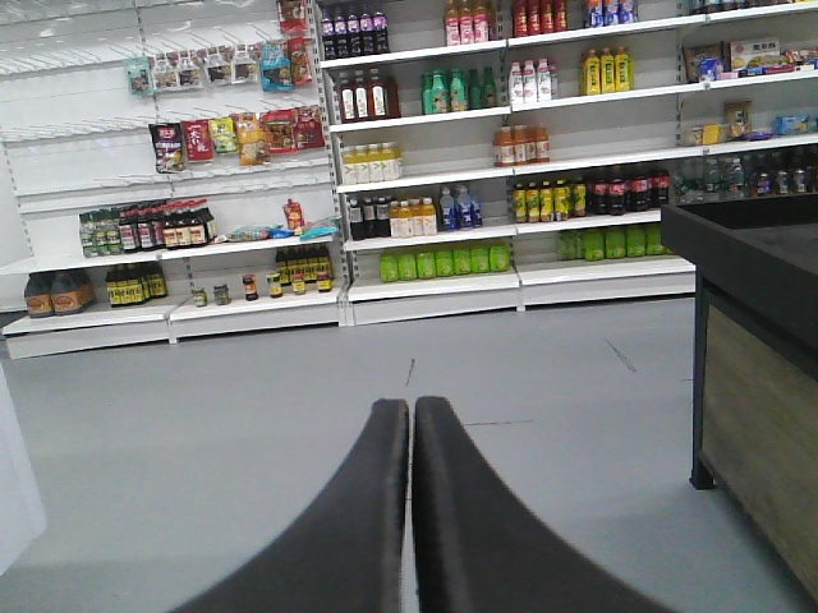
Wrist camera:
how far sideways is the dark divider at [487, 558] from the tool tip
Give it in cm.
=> right: 0.8
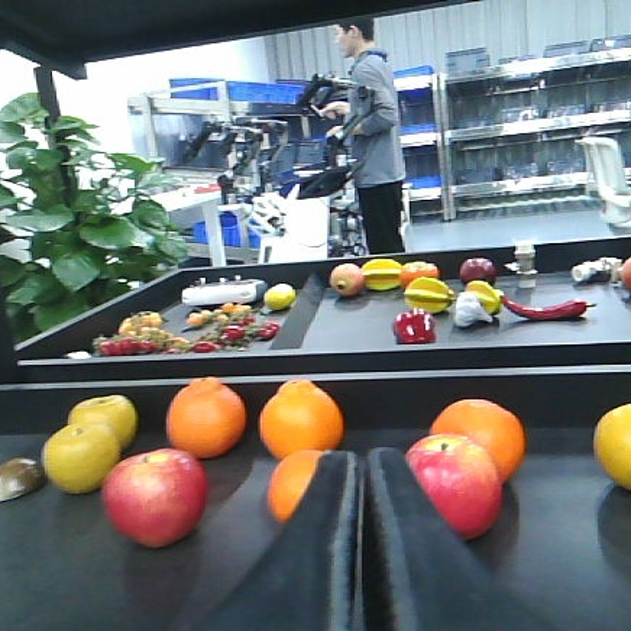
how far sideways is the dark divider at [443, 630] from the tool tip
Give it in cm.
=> right: 0.8
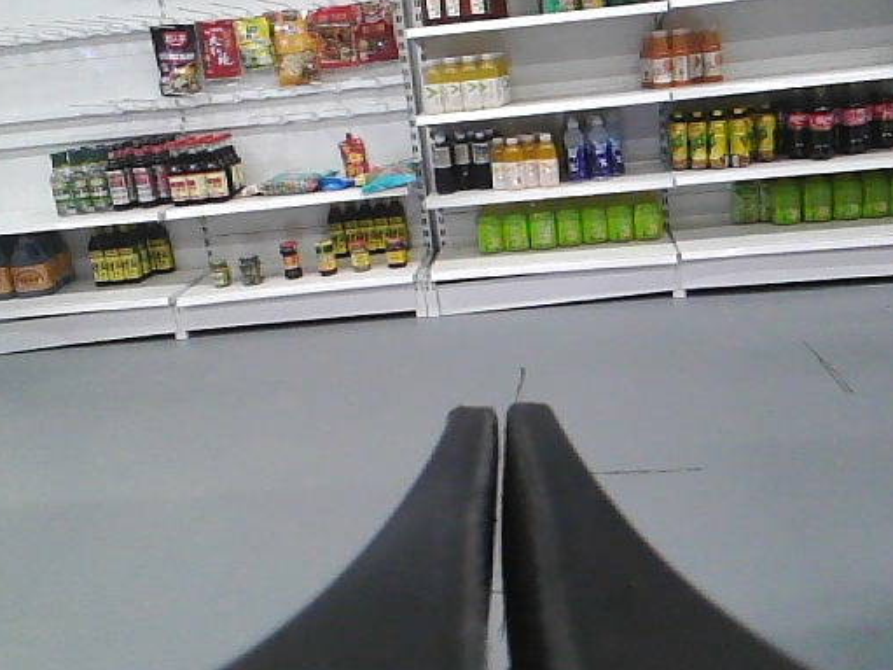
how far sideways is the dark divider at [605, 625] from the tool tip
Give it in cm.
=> right: 0.8
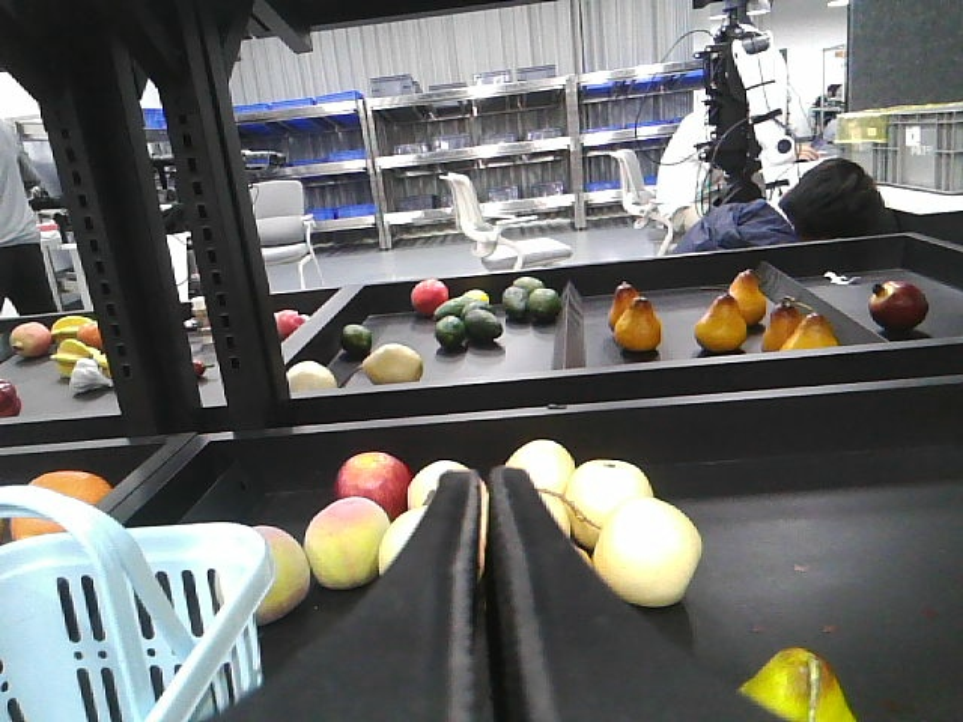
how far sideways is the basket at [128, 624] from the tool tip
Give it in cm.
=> left: 14.8
